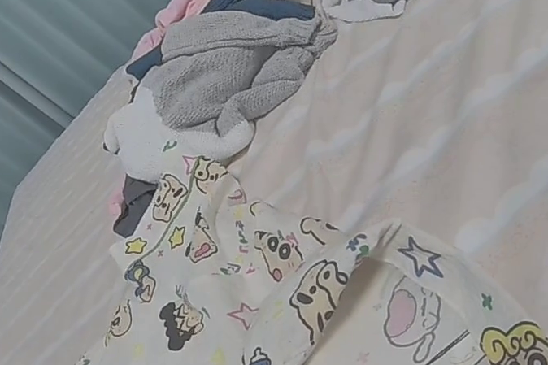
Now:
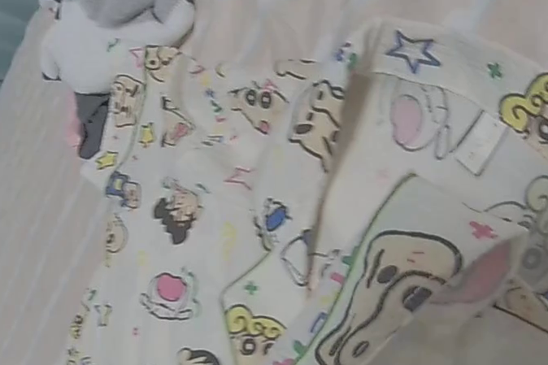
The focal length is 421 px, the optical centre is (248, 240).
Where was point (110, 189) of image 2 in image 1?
[130, 275]
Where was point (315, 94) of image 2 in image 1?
[322, 272]
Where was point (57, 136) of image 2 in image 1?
[101, 198]
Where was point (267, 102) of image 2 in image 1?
[285, 253]
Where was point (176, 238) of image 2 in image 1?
[173, 345]
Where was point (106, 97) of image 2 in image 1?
[152, 187]
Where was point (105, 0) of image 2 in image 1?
[175, 100]
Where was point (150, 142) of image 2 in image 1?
[177, 245]
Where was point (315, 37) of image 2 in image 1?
[346, 202]
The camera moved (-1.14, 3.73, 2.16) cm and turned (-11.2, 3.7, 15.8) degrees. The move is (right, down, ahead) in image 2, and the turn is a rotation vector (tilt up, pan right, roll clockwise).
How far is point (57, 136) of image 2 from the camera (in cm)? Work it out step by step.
Match in image 1: (101, 198)
Lens distortion: too large to triangulate
Depth by eye ≈ 58.6 cm
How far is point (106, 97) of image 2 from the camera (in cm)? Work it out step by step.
Match in image 1: (152, 187)
Lens distortion: too large to triangulate
Depth by eye ≈ 39.6 cm
